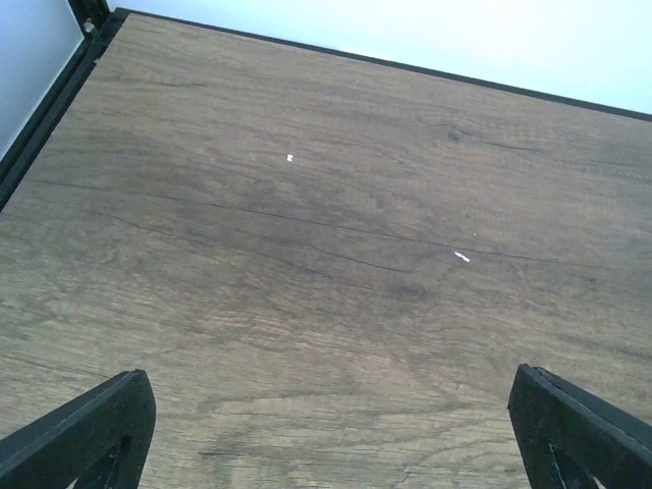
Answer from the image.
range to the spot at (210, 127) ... 0.386 m
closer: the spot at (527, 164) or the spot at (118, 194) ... The spot at (118, 194)
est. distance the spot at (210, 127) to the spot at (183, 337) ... 0.206 m
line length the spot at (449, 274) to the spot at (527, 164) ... 0.170 m
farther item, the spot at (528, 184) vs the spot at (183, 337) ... The spot at (528, 184)
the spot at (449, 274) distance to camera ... 0.343 m
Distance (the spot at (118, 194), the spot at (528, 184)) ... 0.388 m
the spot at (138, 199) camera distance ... 0.338 m
